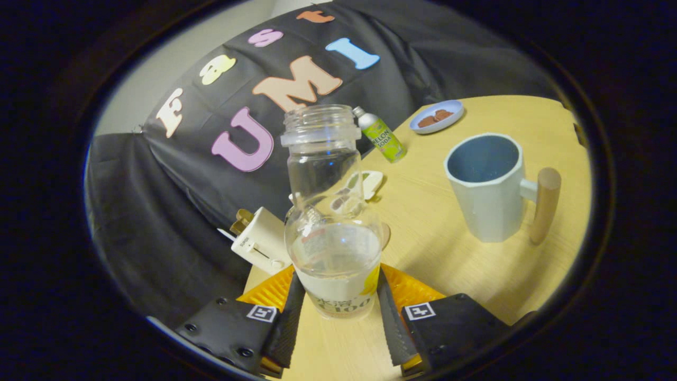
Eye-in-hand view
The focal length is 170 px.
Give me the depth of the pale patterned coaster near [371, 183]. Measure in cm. 44.7
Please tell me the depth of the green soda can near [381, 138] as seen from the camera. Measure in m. 0.399
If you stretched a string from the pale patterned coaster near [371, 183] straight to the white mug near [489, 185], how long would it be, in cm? 34.7
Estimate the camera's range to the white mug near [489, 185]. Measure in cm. 10.5
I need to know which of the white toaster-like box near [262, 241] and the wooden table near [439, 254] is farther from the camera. white toaster-like box
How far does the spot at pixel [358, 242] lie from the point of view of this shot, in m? 0.091
